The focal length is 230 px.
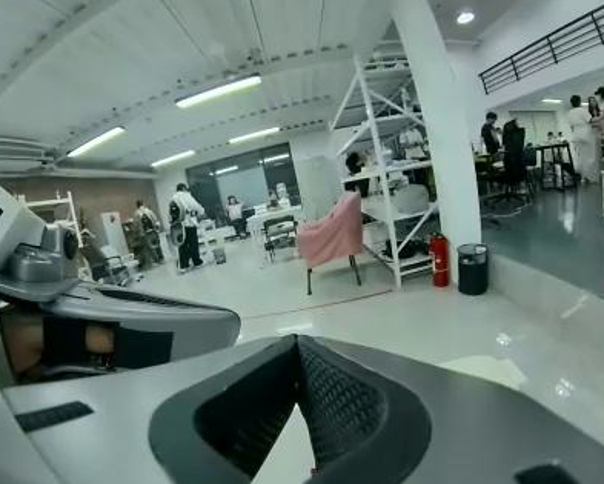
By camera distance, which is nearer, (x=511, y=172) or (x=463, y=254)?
(x=463, y=254)

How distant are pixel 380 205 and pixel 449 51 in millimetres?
7383

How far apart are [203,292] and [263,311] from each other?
117.0 centimetres

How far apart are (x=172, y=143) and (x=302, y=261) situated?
12.675 ft

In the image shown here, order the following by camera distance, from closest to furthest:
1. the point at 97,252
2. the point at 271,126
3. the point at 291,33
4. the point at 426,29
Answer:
the point at 426,29 < the point at 291,33 < the point at 97,252 < the point at 271,126

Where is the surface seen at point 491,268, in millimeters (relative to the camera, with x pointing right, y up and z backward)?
(1372, -209, -1421)

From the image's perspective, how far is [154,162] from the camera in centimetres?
439.8

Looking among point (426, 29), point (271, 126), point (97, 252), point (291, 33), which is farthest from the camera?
point (271, 126)

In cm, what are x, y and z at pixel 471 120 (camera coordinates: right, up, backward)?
(527.4, 368.9, -570.9)

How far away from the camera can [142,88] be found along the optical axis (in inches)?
92.69

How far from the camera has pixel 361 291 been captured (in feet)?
6.600

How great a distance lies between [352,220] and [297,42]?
235.1cm

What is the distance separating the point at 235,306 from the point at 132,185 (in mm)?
4738

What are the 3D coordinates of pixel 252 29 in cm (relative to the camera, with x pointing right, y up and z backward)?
(-53.3, 227.7, -190.7)

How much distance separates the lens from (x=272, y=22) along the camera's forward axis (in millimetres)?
1854

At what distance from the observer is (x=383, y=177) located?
1.736 meters

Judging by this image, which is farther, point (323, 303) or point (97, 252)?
point (97, 252)

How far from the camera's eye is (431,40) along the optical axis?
1275 millimetres

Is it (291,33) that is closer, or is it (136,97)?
(291,33)

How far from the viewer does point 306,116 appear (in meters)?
4.522

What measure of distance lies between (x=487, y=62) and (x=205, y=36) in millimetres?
8334

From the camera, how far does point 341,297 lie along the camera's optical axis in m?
1.993

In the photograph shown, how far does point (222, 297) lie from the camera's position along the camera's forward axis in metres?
2.559
